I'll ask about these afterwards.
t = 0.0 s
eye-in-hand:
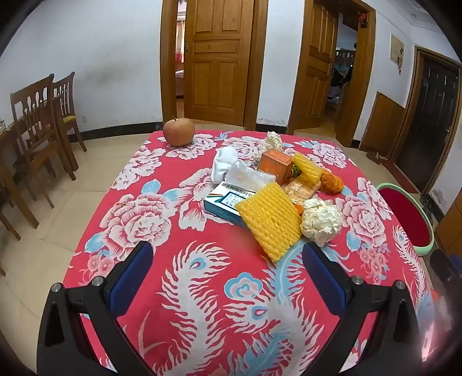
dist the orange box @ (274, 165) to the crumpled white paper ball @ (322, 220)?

Somewhere around 0.113 m.

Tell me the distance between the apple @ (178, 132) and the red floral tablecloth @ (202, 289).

The distance is about 0.302 m.

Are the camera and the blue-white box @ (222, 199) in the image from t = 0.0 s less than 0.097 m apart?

no

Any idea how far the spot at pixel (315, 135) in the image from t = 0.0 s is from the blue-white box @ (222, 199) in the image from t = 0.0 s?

Straight line: 2.246 m.

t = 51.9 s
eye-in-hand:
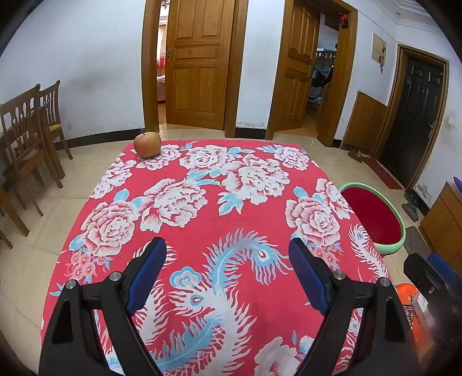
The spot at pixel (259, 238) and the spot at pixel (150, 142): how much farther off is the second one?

Just about 0.123 m.

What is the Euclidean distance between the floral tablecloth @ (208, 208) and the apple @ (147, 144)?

Roughly 0.225 m in a straight line.

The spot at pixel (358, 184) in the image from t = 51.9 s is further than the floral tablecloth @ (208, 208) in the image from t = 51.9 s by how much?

Looks like 0.136 m.

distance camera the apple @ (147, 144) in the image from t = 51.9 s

Looks like 0.376 m.

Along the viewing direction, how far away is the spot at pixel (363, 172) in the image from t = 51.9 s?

1.654 m.

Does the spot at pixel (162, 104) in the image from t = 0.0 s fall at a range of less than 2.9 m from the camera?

yes

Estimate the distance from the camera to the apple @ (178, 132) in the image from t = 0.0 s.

Somewhere near 0.346 m.

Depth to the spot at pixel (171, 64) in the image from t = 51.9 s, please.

It's roughly 1.624 m from the lens.

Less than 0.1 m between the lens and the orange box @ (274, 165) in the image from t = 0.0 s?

no

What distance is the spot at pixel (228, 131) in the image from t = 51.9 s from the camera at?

Maybe 1.859 m.

